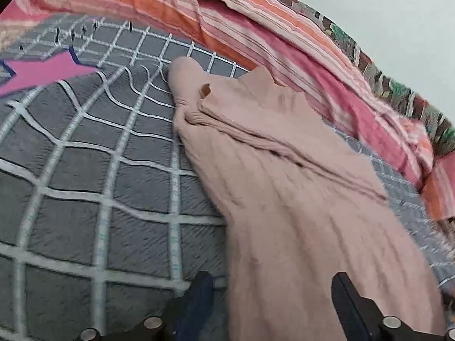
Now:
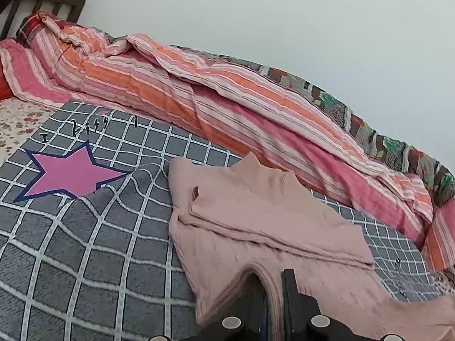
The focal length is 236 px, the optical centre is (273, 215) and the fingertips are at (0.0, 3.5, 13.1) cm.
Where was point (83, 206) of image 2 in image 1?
[60, 92]
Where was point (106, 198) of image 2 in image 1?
[93, 85]
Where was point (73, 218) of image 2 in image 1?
[45, 106]
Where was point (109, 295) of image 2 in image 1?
[85, 211]
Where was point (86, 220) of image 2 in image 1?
[62, 110]
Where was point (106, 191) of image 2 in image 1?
[93, 76]
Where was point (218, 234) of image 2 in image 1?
[235, 139]
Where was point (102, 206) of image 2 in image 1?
[86, 95]
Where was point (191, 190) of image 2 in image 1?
[199, 89]
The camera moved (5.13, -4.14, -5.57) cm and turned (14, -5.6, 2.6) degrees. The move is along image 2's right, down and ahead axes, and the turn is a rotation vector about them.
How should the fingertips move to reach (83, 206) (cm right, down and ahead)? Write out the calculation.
In image 1: (60, 92)
Lens distortion: too large to triangulate
Depth by eye ≈ 17.9 cm
Right of the camera ≈ -18.9 cm
Down from the camera ≈ -0.9 cm
From the fingertips = (right, down, depth) − fingertips = (-18.9, -0.9, 17.9) − (0.0, 3.5, 13.1) = (-18.9, -4.4, 4.8) cm
Is that point where the fingertips would close? no
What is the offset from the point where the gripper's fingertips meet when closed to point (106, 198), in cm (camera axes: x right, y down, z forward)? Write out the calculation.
In image 1: (93, 85)
Lens distortion: too large to triangulate
Depth by eye ≈ 21.2 cm
Right of the camera ≈ -18.3 cm
Down from the camera ≈ -2.0 cm
From the fingertips = (right, down, depth) − fingertips = (-18.3, -2.0, 21.2) − (0.0, 3.5, 13.1) = (-18.3, -5.5, 8.1) cm
Is that point where the fingertips would close? no
